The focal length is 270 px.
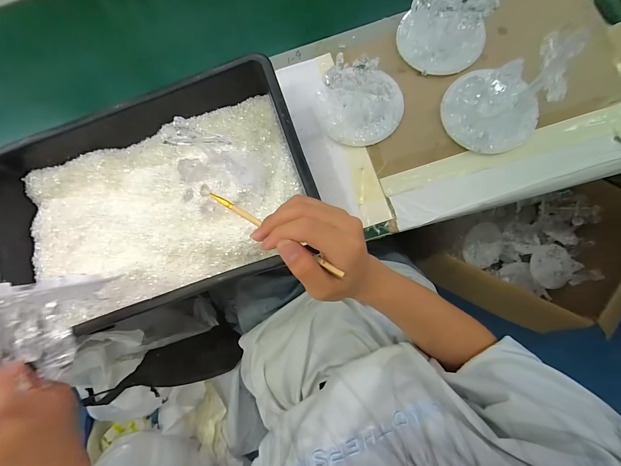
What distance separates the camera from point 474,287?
2.442 feet

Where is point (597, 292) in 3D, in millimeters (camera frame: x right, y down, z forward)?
(716, 148, 676)

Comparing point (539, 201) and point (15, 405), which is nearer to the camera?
point (15, 405)

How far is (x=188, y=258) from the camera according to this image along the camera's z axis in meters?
0.364

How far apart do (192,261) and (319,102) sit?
30.3 cm

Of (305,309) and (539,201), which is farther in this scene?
(539,201)

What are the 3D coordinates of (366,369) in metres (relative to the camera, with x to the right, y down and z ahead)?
(0.069, 0.168, 0.335)

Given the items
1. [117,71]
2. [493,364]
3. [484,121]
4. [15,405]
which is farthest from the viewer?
[117,71]

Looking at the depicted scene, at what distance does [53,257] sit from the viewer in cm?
38.0

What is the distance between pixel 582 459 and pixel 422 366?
0.490 feet

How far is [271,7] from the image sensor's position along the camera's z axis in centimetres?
57.8

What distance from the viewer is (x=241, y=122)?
409 millimetres

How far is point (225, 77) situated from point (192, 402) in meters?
0.807

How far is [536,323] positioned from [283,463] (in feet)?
2.332

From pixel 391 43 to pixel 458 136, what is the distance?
188mm

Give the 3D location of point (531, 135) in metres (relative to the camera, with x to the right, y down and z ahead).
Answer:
(0.313, -0.139, 0.384)

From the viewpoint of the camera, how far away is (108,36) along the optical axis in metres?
0.613

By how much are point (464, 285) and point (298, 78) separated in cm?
68.1

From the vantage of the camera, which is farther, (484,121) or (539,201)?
(539,201)

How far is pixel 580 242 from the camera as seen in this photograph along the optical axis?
79.1 cm

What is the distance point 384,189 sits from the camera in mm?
399

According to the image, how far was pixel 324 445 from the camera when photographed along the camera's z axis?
282mm

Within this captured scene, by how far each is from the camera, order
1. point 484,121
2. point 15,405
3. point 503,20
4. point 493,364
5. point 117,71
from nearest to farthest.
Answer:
point 15,405
point 493,364
point 484,121
point 503,20
point 117,71
